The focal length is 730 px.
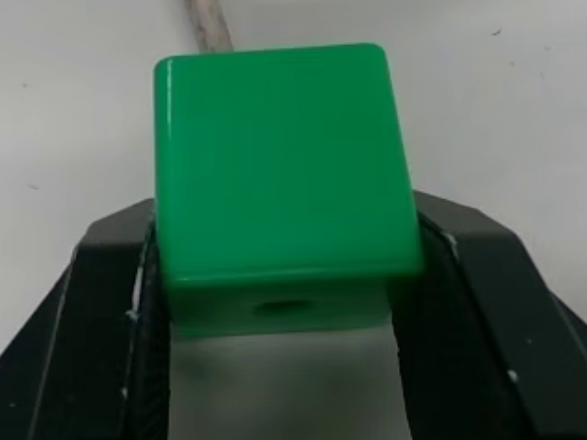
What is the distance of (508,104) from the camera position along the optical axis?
119 mm

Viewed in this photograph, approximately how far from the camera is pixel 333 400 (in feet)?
0.308

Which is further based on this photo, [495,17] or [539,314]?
[495,17]

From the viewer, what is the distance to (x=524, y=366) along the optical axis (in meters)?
0.066

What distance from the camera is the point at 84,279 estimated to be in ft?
0.230

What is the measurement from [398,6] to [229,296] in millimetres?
67

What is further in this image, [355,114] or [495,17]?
[495,17]

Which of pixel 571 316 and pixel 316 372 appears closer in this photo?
pixel 571 316

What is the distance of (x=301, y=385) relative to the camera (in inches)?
3.73

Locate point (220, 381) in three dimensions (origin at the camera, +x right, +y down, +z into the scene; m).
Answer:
(-0.010, 0.021, 0.095)

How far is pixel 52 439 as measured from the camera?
6.0 centimetres

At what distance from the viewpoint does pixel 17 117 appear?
11.0 cm

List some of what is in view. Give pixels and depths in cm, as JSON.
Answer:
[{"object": "dark green plastic cube", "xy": [281, 186], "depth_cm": 7.9}]

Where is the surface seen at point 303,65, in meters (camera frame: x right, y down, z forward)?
(0.001, -0.018, 0.085)

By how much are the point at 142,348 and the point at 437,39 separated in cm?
8.0

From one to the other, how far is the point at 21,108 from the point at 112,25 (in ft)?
0.069

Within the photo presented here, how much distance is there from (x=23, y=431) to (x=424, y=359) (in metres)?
0.043

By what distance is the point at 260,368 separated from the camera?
0.095m
